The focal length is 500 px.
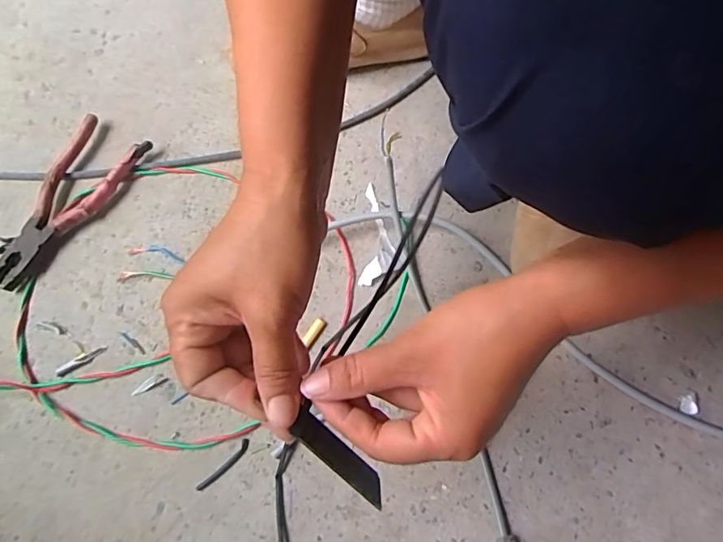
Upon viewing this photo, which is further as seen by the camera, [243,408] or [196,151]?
[196,151]

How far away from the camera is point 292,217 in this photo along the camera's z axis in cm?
24.7

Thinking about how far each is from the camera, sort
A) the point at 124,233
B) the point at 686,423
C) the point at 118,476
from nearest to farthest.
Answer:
the point at 686,423 → the point at 118,476 → the point at 124,233

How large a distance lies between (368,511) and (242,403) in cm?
20.6

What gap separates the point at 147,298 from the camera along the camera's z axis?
0.496 m

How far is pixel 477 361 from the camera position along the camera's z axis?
233mm

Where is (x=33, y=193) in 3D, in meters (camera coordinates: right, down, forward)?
(-0.341, -0.081, 0.555)

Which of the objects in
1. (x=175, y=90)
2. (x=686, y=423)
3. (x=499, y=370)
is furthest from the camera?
(x=175, y=90)

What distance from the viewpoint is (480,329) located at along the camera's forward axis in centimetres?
23.4

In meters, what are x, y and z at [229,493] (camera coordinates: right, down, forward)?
(-0.108, 0.185, 0.429)

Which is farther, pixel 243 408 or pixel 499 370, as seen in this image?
pixel 243 408

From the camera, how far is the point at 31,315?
502 millimetres

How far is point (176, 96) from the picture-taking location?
57.7 centimetres

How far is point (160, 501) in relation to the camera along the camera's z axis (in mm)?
432

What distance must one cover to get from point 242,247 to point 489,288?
12.1 cm

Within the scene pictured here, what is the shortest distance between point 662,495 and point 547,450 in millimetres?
93

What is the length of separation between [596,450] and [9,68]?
0.729m

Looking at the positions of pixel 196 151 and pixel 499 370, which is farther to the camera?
pixel 196 151

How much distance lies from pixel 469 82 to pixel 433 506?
0.356m

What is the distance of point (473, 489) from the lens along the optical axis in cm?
40.2

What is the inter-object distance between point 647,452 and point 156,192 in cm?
51.4

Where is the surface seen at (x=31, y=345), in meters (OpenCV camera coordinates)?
(-0.304, 0.069, 0.491)

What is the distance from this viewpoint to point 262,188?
0.825 feet
